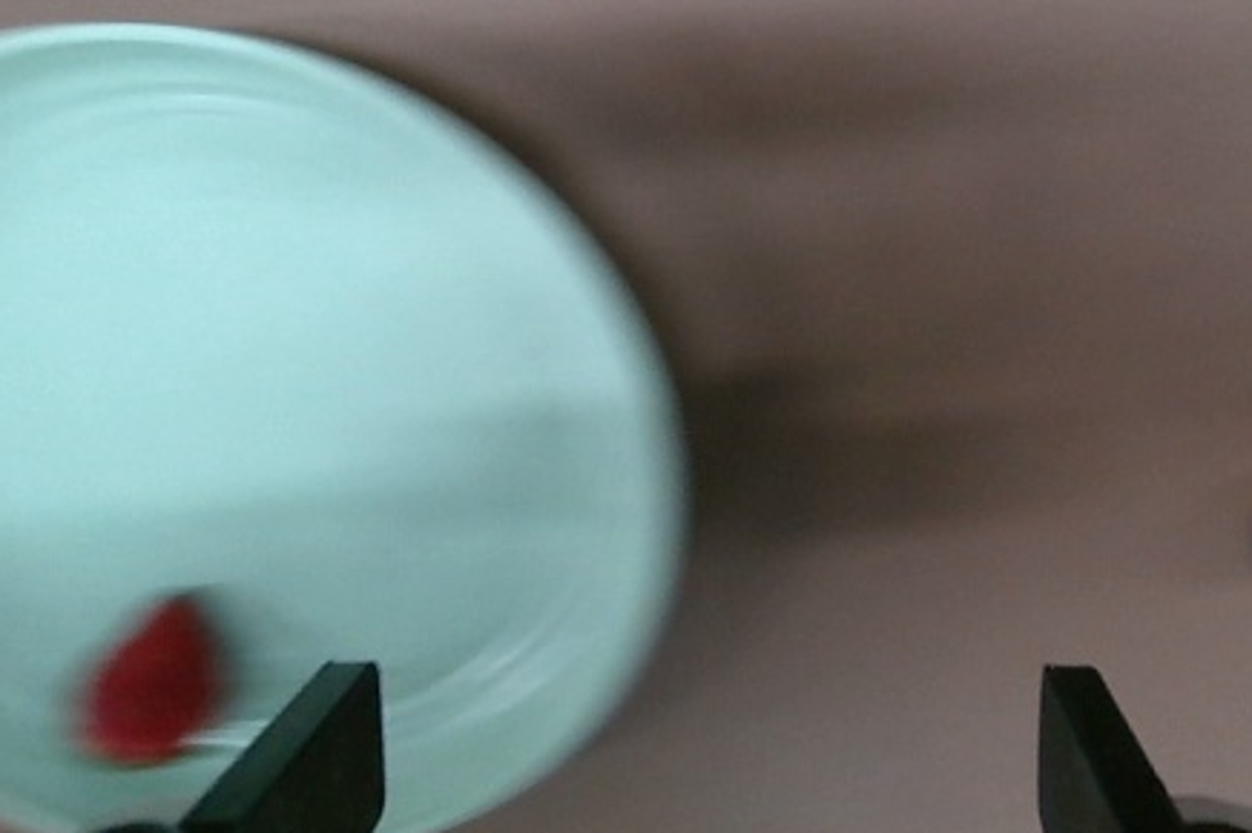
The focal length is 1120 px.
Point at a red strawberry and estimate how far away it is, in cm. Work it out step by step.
Pixel: (159, 685)
Edge pixels: (114, 649), (200, 729)
Size in the image = sqrt((200 - 114)**2 + (729 - 649)**2) = 117 px
Physical size ~ 2.8 cm
Distance = focal length * physical size / size in the image = 1120 * 2.8 / 117 = 26.8 cm
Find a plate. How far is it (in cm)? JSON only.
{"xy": [222, 326], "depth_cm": 24.6}
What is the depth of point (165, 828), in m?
0.109
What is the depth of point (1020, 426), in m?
0.270
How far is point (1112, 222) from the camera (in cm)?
25.5
